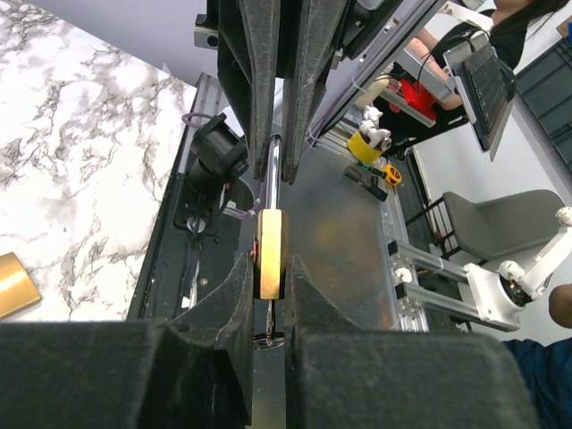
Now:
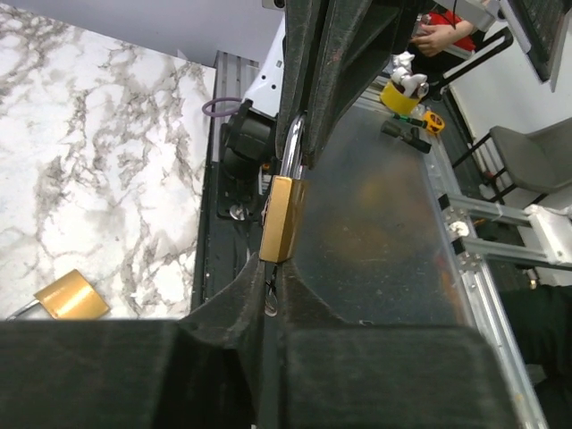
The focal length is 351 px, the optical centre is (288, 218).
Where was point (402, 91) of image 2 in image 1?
[368, 142]
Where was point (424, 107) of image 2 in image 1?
[385, 160]
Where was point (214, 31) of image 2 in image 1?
[201, 54]
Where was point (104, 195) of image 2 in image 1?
[60, 184]
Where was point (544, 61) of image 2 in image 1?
[486, 133]
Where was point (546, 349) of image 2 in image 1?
hidden
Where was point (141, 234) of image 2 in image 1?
[92, 229]
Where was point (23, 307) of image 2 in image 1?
out of view
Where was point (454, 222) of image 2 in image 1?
[399, 268]
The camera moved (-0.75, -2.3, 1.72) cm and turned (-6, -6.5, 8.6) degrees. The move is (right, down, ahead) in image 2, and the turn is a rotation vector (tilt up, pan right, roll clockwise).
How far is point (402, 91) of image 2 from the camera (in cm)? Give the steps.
In image 1: (368, 142)
Lens distortion: small
Corrected for the turn = (368, 142) rotated by (6, 6.5, -8.6) degrees = (398, 84)
Shift in y = 84 − 91 = -7 px, too small to triangulate
Depth ≈ 87.7 cm
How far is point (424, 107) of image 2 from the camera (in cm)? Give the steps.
In image 1: (385, 160)
Lens distortion: small
Corrected for the turn = (385, 160) rotated by (6, 6.5, -8.6) degrees = (419, 100)
Shift in y = 100 − 107 = -7 px, too small to triangulate
Depth ≈ 96.9 cm
